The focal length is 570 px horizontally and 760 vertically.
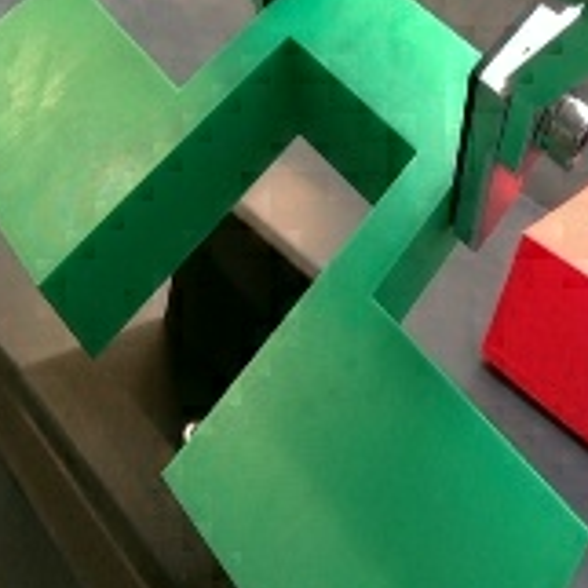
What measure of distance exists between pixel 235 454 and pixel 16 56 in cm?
10.0

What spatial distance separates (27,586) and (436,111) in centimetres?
12.2

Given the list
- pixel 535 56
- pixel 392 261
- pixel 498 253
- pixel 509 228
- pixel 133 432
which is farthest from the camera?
pixel 509 228

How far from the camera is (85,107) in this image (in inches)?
5.57

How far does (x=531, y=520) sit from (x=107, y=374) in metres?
0.124

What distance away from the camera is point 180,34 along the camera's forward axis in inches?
14.98

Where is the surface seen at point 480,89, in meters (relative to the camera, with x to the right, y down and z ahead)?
(0.035, -0.029, 0.101)

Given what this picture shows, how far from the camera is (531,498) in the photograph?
98mm

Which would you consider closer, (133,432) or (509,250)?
(133,432)

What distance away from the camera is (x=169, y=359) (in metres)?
0.189

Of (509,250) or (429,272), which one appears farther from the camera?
(509,250)

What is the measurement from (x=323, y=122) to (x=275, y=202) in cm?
18.0

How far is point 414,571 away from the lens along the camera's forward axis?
9.7cm

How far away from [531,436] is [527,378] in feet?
0.075

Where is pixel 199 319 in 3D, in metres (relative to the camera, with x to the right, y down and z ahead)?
(-0.031, 0.006, 0.192)

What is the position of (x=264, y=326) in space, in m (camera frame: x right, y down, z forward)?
(-0.008, 0.007, 0.175)

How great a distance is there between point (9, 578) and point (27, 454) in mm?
39

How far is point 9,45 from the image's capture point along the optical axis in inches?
5.94

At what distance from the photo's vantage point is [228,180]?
6.08 inches

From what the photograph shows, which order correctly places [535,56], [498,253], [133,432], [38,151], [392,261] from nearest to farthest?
[535,56] < [392,261] < [38,151] < [133,432] < [498,253]

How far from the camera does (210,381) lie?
18.8 centimetres

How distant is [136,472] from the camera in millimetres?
154

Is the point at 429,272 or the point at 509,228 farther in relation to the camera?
the point at 509,228
